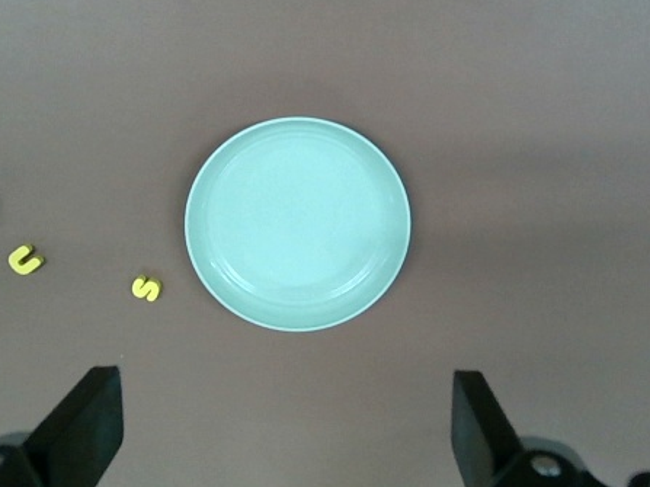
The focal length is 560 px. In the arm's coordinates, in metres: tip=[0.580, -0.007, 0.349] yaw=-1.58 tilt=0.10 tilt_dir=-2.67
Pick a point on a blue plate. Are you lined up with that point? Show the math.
Blue plate: at (298, 208)
Where the gripper would land: (295, 167)
Error right in the picture ~ 0.002 m
Error up in the picture ~ -0.039 m
Picture right, in the arm's axes = (cos(yaw), sin(yaw)) = (cos(-1.58), sin(-1.58)) = (-0.009, -1.000)
Picture up, in the arm's axes = (-sin(yaw), cos(yaw)) = (1.000, -0.009)
Move = error right * picture right + error up * picture up = 0.002 * (-0.009, -1.000) + (-0.039) * (1.000, -0.009) = (-0.039, -0.002) m
Goal = tip + move = (0.580, -0.007) + (-0.039, -0.002) = (0.541, -0.009) m
Distance to move = sqrt((-0.039)**2 + (-0.002)**2) = 0.039 m
Lined up (within 0.02 m)? 0.039 >= 0.02, so no
